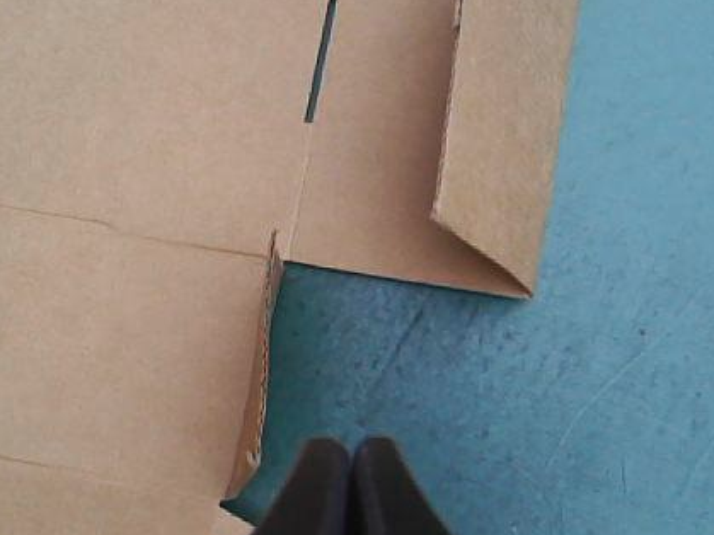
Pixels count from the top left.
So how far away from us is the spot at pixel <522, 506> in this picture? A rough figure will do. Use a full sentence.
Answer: The range from the camera to the spot at pixel <522, 506> is 0.33m.
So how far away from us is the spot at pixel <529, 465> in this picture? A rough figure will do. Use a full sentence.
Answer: The range from the camera to the spot at pixel <529, 465> is 0.33m.
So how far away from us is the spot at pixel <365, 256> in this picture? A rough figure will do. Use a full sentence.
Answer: The range from the camera to the spot at pixel <365, 256> is 0.35m.
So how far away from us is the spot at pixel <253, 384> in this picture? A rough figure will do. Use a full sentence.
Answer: The range from the camera to the spot at pixel <253, 384> is 0.34m.
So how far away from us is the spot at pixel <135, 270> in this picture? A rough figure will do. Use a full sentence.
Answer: The range from the camera to the spot at pixel <135, 270> is 0.35m.
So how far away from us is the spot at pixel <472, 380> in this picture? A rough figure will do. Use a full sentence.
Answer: The range from the camera to the spot at pixel <472, 380> is 0.34m.
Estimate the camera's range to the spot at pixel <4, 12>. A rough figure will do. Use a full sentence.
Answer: Looking through the camera, the spot at pixel <4, 12> is about 0.38m away.
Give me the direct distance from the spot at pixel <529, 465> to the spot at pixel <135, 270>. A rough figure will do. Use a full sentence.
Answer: As the crow flies, the spot at pixel <529, 465> to the spot at pixel <135, 270> is 0.18m.
